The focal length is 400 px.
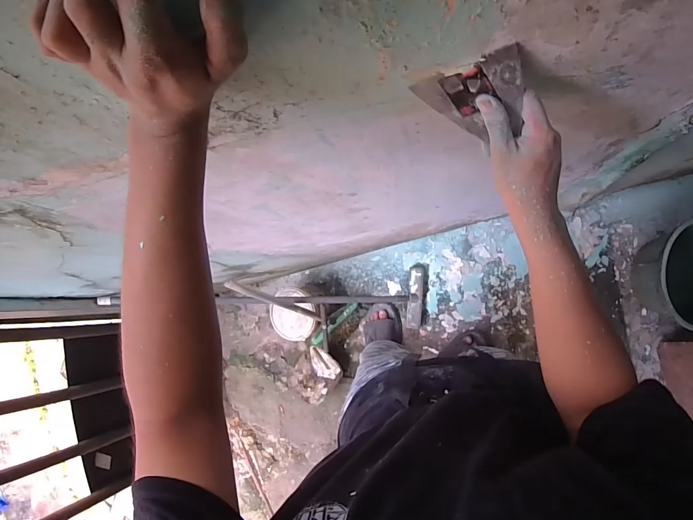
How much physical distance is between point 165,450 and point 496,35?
0.401 m

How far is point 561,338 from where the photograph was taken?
13.17 inches

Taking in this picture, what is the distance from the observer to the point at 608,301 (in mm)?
1231

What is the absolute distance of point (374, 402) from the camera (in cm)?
57.9

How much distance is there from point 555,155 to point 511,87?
71 mm

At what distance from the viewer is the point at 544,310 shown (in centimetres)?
35.3

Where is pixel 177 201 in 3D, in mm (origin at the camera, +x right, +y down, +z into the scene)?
(-107, -35, 235)

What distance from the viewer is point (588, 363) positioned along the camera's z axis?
324 millimetres

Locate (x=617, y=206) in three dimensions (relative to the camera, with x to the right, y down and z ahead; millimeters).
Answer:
(986, -194, 1228)

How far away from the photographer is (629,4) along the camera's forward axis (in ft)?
0.632

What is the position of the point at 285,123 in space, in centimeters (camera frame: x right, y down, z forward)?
(-5.8, -12.1, 34.5)

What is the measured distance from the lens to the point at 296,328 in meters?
1.431

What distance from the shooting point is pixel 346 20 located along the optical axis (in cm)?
21.5

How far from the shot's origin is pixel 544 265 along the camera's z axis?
1.088ft
